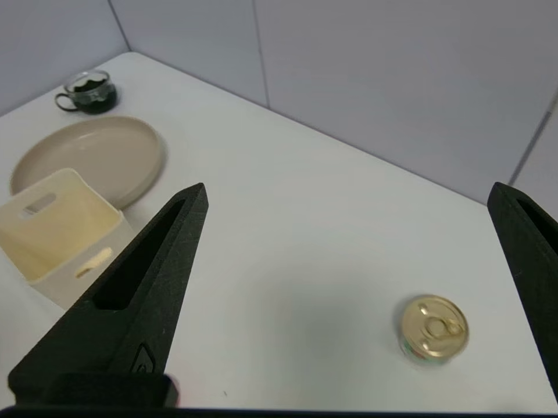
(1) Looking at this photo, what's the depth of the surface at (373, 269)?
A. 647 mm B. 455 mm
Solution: B
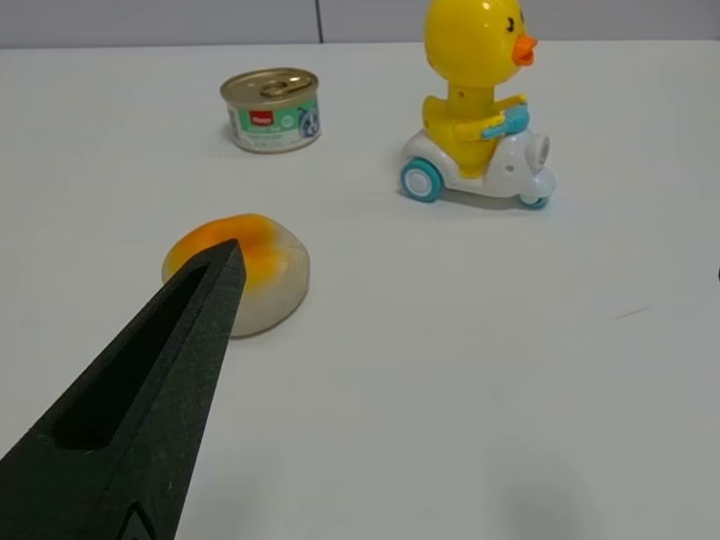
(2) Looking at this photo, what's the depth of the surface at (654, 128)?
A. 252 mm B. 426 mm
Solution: B
